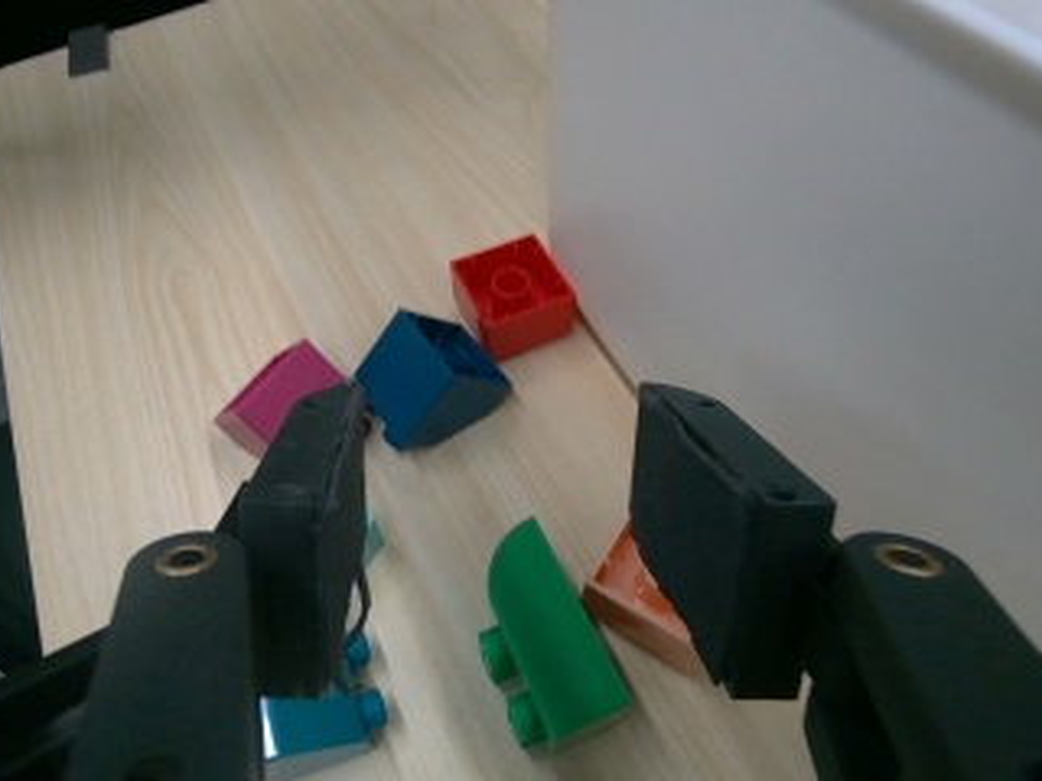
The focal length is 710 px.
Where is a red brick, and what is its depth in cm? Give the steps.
Location: (516, 294)
Opposite edges: (495, 249), (536, 345)
Apparent size = √((536 - 495)² + (345 - 249)²) = 104 px
Physical size ≈ 3.6 cm
Depth = focal length · physical size / apparent size = 710 · 3.6 / 104 = 24.6 cm
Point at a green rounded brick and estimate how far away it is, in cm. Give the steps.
Location: (548, 632)
Opposite edges: (492, 555), (581, 732)
Apparent size = √((581 - 492)² + (732 - 555)²) = 198 px
Physical size ≈ 4.3 cm
Depth = focal length · physical size / apparent size = 710 · 4.3 / 198 = 15.4 cm
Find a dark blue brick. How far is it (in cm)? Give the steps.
Location: (434, 379)
Opposite edges: (395, 320), (459, 430)
Apparent size = √((459 - 395)² + (430 - 320)²) = 127 px
Physical size ≈ 3.9 cm
Depth = focal length · physical size / apparent size = 710 · 3.9 / 127 = 21.8 cm
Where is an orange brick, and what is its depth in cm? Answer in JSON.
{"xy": [636, 600], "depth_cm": 17.4}
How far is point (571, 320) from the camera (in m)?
0.24
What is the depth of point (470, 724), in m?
0.18
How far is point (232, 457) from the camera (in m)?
0.23
